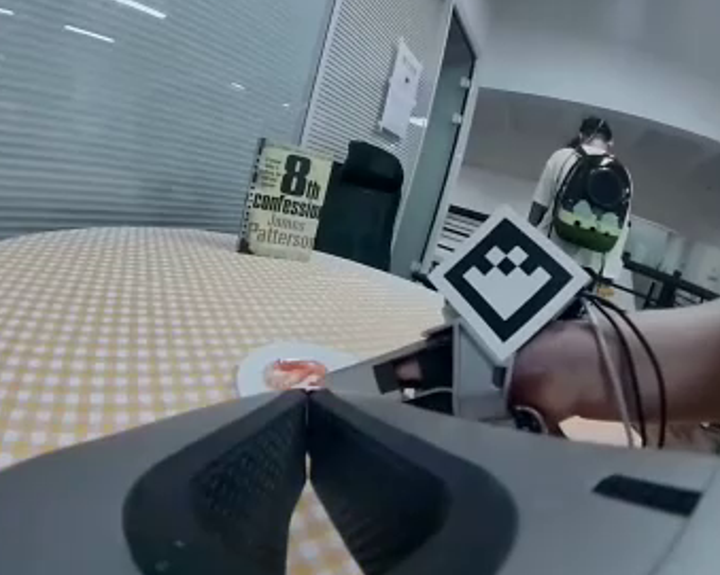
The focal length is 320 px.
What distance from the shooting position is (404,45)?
4.438ft

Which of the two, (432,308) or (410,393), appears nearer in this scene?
(410,393)

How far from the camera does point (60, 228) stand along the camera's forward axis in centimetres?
49.8

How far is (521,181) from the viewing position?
10.845ft

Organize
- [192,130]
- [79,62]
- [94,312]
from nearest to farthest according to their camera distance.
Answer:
1. [94,312]
2. [79,62]
3. [192,130]

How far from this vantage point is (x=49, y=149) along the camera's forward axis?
415 mm

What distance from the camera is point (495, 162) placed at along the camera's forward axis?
337.0 centimetres

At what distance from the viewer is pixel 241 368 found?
0.29m

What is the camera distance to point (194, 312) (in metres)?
0.37

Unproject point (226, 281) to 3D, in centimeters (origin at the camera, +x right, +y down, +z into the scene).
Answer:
(-21.3, -0.7, 48.6)

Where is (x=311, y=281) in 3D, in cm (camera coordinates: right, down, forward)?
(-9.2, -1.1, 60.9)

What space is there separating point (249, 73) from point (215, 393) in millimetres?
872

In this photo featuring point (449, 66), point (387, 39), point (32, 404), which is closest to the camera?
point (32, 404)

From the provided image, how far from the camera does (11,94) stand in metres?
0.30

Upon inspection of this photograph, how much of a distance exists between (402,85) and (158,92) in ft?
4.22

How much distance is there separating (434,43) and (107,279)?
2105mm

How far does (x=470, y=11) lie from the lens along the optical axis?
6.233 feet

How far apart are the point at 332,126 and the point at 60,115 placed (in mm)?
942

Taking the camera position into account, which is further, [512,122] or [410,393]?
[512,122]

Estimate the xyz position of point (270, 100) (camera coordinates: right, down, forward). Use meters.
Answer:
(-0.259, -0.574, 0.851)

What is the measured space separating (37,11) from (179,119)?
406 millimetres

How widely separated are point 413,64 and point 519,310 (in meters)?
1.78

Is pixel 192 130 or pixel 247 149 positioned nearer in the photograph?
pixel 192 130
